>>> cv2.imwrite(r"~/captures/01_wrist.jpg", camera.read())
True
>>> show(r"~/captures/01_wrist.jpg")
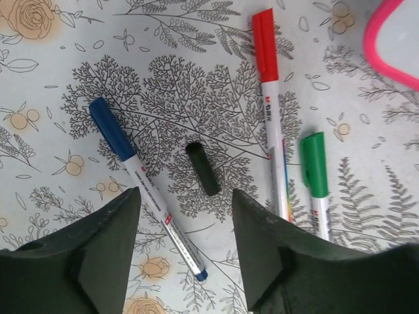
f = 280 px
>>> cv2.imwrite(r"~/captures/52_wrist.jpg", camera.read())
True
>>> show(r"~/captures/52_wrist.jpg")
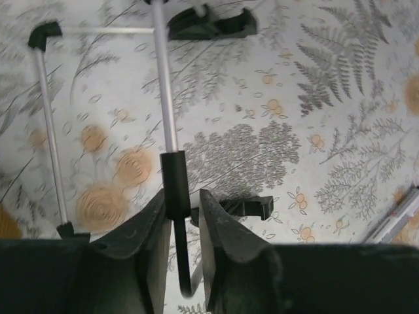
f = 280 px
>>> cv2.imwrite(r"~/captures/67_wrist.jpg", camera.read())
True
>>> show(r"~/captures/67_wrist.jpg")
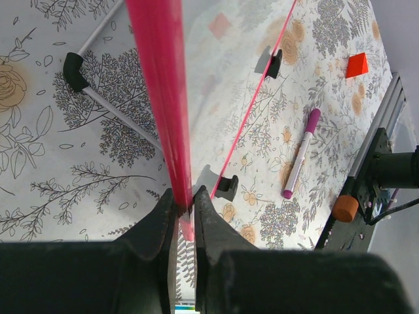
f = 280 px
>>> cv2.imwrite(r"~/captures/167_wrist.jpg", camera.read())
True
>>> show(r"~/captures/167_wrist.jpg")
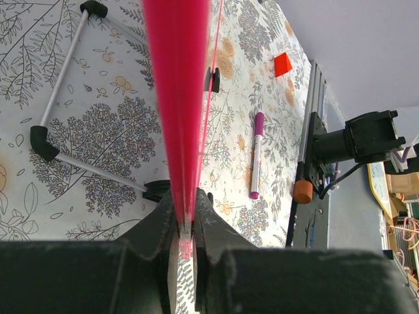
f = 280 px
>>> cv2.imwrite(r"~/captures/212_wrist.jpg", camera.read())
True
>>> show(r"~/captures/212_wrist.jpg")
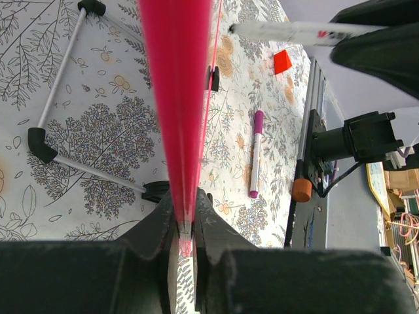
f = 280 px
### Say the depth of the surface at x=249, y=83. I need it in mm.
456 millimetres.

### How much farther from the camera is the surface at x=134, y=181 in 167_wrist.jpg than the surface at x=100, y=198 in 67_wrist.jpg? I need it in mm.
49 millimetres.

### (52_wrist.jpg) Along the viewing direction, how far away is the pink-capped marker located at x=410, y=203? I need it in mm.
330 millimetres.

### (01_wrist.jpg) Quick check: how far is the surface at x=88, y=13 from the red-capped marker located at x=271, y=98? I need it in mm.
124 millimetres.

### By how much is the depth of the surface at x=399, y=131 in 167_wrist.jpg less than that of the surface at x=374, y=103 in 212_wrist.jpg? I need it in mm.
360 millimetres.

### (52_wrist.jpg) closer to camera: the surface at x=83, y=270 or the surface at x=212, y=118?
The surface at x=83, y=270.

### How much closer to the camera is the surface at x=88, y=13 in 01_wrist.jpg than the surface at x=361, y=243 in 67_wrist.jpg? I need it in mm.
316 millimetres.

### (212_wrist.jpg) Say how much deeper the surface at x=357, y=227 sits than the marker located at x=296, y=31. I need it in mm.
597 millimetres.

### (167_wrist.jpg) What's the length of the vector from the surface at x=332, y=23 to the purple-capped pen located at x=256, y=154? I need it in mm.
499 millimetres.

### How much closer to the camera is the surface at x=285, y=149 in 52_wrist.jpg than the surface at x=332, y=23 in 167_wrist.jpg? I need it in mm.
435 millimetres.

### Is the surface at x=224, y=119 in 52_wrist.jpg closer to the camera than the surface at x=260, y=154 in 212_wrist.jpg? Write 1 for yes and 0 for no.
1

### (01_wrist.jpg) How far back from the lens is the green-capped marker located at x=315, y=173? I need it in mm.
183 millimetres.

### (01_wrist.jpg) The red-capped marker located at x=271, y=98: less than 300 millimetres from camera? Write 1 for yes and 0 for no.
1

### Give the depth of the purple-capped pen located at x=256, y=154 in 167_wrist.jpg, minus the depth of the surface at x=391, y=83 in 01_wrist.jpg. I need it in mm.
229 millimetres.

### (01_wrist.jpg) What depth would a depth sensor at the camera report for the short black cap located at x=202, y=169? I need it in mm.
178 millimetres.

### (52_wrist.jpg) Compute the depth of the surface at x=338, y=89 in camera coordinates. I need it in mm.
299 millimetres.

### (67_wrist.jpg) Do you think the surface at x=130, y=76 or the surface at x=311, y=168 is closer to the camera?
The surface at x=130, y=76.

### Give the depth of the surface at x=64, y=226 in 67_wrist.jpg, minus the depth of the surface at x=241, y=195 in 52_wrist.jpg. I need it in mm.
-86 millimetres.

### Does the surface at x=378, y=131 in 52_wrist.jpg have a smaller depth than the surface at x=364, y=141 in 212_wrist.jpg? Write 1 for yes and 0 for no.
1

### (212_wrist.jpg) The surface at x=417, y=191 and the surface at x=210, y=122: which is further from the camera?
The surface at x=417, y=191.

